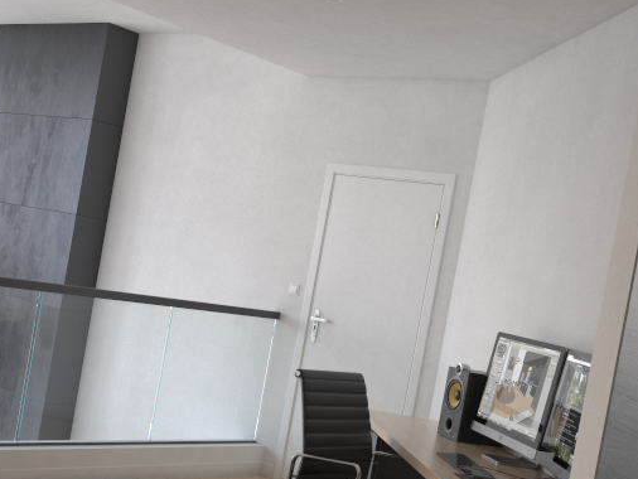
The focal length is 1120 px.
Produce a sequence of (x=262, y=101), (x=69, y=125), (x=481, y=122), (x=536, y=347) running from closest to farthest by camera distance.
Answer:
(x=536, y=347), (x=481, y=122), (x=262, y=101), (x=69, y=125)

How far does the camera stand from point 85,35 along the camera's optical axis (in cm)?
862

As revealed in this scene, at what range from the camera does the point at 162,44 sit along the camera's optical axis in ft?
28.0

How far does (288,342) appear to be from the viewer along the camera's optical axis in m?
7.44

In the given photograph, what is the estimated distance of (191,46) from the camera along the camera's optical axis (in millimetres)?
8354

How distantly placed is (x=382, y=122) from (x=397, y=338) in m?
1.38

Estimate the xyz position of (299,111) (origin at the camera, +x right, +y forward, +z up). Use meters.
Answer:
(-0.14, 7.65, 0.86)

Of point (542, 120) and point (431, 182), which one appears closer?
point (542, 120)

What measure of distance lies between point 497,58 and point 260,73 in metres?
2.25

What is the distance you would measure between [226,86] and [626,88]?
3961 mm

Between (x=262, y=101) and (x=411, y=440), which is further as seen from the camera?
(x=262, y=101)

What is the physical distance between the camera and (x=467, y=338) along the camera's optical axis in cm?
624

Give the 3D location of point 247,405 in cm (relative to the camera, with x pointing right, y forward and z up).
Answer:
(-47, 739, -110)

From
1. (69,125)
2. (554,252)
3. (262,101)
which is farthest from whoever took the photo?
(69,125)

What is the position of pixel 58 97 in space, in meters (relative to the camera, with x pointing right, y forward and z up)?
(-2.05, 8.73, 1.12)

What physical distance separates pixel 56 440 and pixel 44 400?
26cm

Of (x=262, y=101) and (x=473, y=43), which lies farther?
(x=262, y=101)

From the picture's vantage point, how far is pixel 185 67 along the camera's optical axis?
836 centimetres

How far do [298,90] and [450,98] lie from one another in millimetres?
1206

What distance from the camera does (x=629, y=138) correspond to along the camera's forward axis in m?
4.50

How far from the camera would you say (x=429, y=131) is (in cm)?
700

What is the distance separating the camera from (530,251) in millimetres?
5447

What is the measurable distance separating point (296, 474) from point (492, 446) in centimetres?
109
